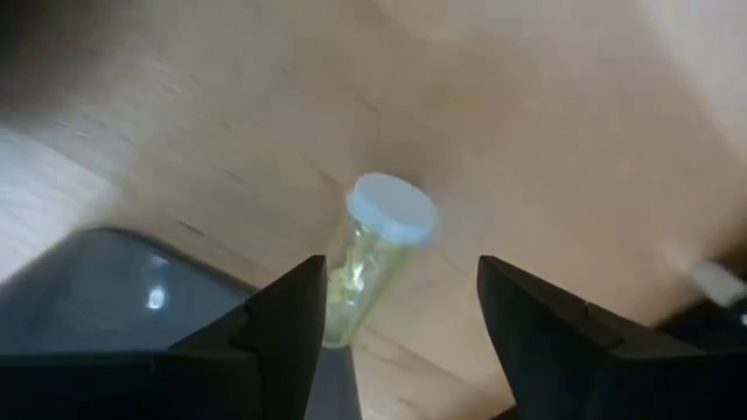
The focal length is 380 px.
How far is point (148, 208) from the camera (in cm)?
12.9
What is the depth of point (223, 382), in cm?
4.6
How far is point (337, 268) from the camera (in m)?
0.14
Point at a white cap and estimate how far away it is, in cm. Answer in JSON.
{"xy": [390, 205], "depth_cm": 12.3}
